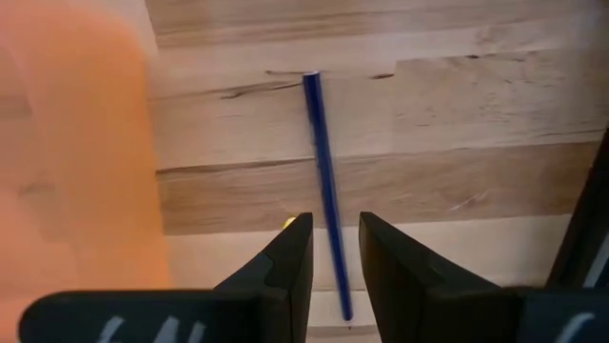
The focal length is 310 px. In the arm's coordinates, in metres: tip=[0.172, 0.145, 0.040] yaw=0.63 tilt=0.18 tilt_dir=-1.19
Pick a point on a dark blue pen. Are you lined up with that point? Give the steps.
Dark blue pen: at (324, 171)
Spot straight below the gripper: (337, 155)
Gap right in the image ≈ -0.006 m
Gap up in the image ≈ -0.009 m
Image right, in the arm's axes = (cos(yaw), sin(yaw)) = (cos(0.63), sin(0.63)) = (0.808, 0.589)
Image up, in the arm's axes = (-sin(yaw), cos(yaw)) = (-0.589, 0.808)
Move = gap right * image right + gap up * image up = -0.006 * (0.808, 0.589) + (-0.009) * (-0.589, 0.808) = (0.000, -0.011) m
Goal = tip + move = (0.172, 0.145) + (0.000, -0.011) = (0.172, 0.134) m
Distance to move = sqrt(0.000^2 + (-0.011)^2) = 0.011 m
Lined up (within 0.02 m)? 0.011 < 0.02, so yes
